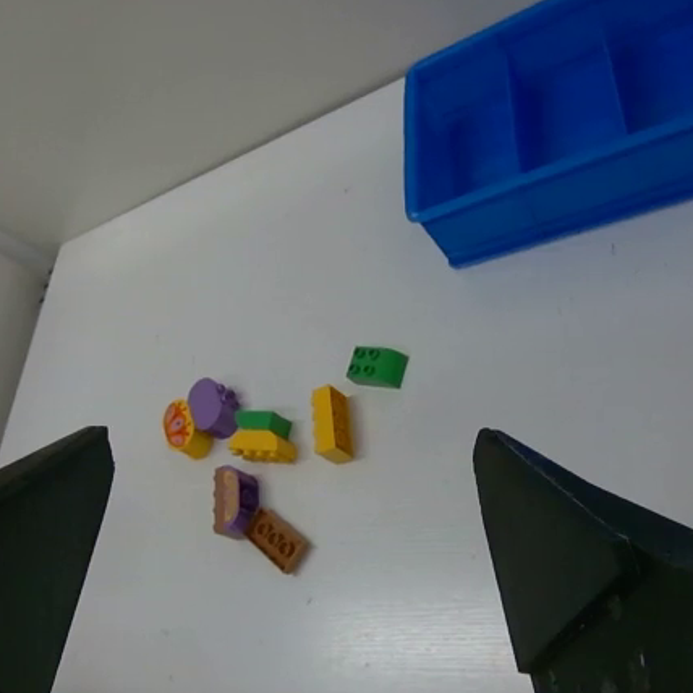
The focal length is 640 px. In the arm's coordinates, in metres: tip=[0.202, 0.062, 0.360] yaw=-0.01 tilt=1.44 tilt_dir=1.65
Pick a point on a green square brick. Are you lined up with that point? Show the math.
Green square brick: pixel (378, 366)
Spot straight below the gripper: (623, 629)
Gap right in the image ≈ -0.149 m
Gap up in the image ≈ 0.229 m
Image right, in the arm's axes = (cos(yaw), sin(yaw)) = (cos(-0.01), sin(-0.01)) = (1.000, -0.010)
Image up, in the arm's axes = (-sin(yaw), cos(yaw)) = (0.010, 1.000)
Move = gap right × image right + gap up × image up = -0.149 × (1.000, -0.010) + 0.229 × (0.010, 1.000) = (-0.147, 0.230) m
Goal = tip + move = (0.202, 0.062) + (-0.147, 0.230) = (0.055, 0.292) m
Distance to move = √((-0.147)² + 0.230²) = 0.273 m
Lined up (within 0.02 m)? 0.273 ≥ 0.02, so no
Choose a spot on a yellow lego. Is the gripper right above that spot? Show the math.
Yellow lego: pixel (331, 420)
Spot straight below the gripper: (623, 629)
Gap right in the image ≈ -0.191 m
Gap up in the image ≈ 0.183 m
Image right, in the arm's axes = (cos(yaw), sin(yaw)) = (cos(-0.01), sin(-0.01)) = (1.000, -0.010)
Image up, in the arm's axes = (-sin(yaw), cos(yaw)) = (0.010, 1.000)
Move = gap right × image right + gap up × image up = -0.191 × (1.000, -0.010) + 0.183 × (0.010, 1.000) = (-0.189, 0.185) m
Goal = tip + move = (0.202, 0.062) + (-0.189, 0.185) = (0.013, 0.247) m
Distance to move = √((-0.189)² + 0.185²) = 0.264 m
Lined up (within 0.02 m)? 0.264 ≥ 0.02, so no
